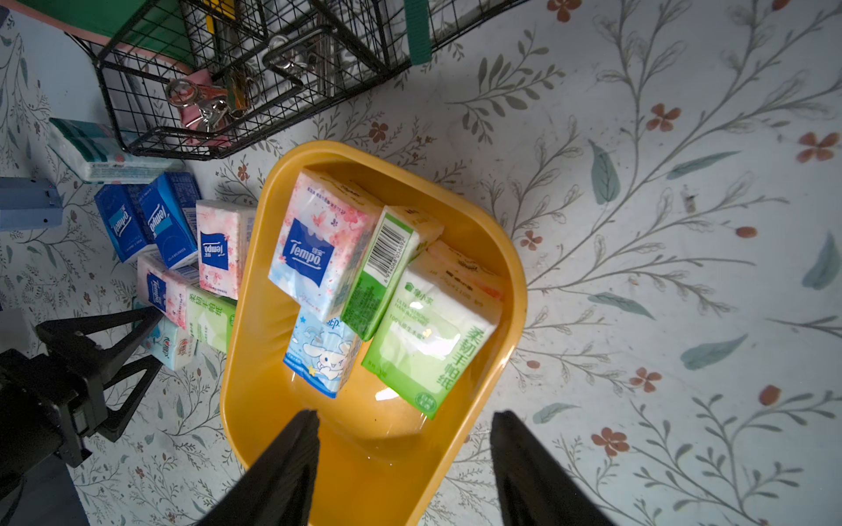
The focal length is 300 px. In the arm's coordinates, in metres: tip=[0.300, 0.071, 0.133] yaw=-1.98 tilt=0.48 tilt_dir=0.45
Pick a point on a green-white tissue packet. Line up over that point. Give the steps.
Green-white tissue packet: at (440, 322)
Going straight down, the gripper lands at: (454, 342)
Error right in the picture: about -0.008 m
Error up in the picture: about 0.010 m
Picture right, in the arm's axes = (cos(yaw), sin(yaw)) = (cos(-1.98), sin(-1.98)) = (-0.398, -0.917)
Picture up, in the arm's axes = (-sin(yaw), cos(yaw)) = (0.917, -0.398)
Move = error right * picture right + error up * picture up = -0.008 * (-0.398, -0.917) + 0.010 * (0.917, -0.398) = (0.012, 0.003) m
Target = tip + move = (0.300, 0.071) + (0.012, 0.003) = (0.312, 0.074) m
Distance to move = sqrt(0.012^2 + 0.003^2) = 0.012 m
Lined up before the move (within 0.02 m)? 0.012 < 0.02, so yes
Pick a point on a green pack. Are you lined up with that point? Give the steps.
Green pack: at (408, 229)
Going straight down, the gripper lands at: (454, 342)
Error right in the picture: about -0.030 m
Error up in the picture: about 0.054 m
Picture right, in the arm's axes = (cos(yaw), sin(yaw)) = (cos(-1.98), sin(-1.98)) = (-0.398, -0.917)
Picture up, in the arm's axes = (-sin(yaw), cos(yaw)) = (0.917, -0.398)
Move = error right * picture right + error up * picture up = -0.030 * (-0.398, -0.917) + 0.054 * (0.917, -0.398) = (0.061, 0.006) m
Target = tip + move = (0.300, 0.071) + (0.061, 0.006) = (0.361, 0.077) m
Distance to move = sqrt(0.061^2 + 0.006^2) = 0.061 m
Lined up (within 0.02 m)? 0.061 >= 0.02, so no
